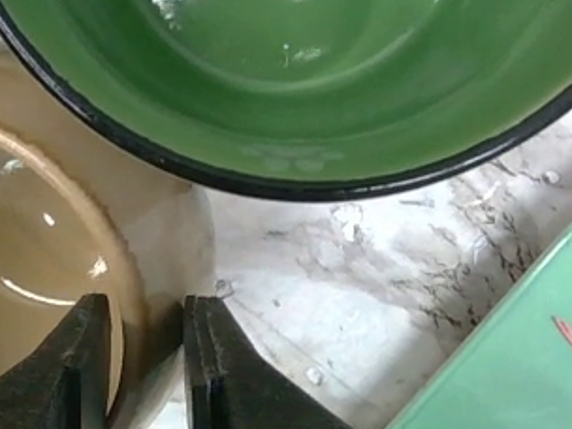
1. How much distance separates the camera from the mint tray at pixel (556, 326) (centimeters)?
23.8 centimeters
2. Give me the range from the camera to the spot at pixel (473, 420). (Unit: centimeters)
24.4 centimeters
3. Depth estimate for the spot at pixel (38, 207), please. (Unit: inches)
7.3 inches
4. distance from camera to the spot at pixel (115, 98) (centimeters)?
10.3 centimeters
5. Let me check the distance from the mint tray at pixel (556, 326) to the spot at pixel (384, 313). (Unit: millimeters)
51 millimeters
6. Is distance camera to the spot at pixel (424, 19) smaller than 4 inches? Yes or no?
no
